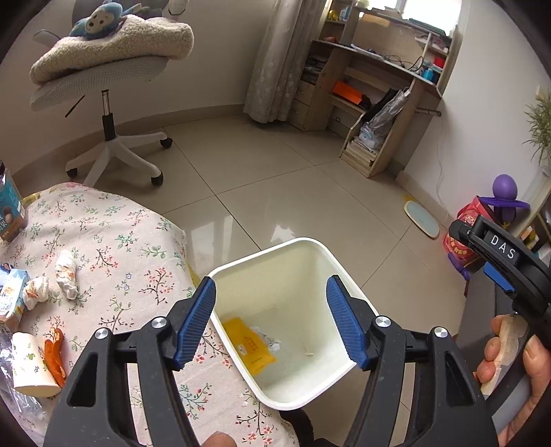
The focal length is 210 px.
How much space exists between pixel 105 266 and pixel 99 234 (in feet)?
0.236

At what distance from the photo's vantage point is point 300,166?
41.94 inches

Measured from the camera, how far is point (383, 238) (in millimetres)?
843

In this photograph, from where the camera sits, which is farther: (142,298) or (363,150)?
(363,150)

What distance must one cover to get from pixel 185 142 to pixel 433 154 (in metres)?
1.481

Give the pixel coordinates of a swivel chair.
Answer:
(109, 83)

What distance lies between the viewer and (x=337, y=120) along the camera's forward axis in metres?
1.533

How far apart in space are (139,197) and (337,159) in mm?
1120

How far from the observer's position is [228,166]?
3.053 ft

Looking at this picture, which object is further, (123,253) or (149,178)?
(149,178)

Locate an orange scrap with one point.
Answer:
(55, 356)

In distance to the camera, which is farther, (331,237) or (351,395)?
(331,237)

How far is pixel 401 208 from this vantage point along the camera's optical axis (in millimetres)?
1051

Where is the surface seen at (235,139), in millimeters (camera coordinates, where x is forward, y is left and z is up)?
(1123, 206, 502)

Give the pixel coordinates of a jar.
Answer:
[10, 209]

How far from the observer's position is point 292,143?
1.237 meters

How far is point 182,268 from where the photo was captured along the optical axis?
296mm

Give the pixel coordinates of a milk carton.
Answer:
(12,292)

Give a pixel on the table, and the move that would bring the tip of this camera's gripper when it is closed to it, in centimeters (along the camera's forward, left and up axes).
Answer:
[114, 240], offset (14.8, 25.7, 1.3)

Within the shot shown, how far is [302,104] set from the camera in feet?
4.279

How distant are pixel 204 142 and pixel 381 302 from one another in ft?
3.612

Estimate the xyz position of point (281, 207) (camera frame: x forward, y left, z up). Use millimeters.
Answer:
(823, -38, 80)

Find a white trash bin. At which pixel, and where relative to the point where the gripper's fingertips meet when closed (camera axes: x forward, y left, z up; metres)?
[320,247], offset (0.235, -0.086, 0.000)
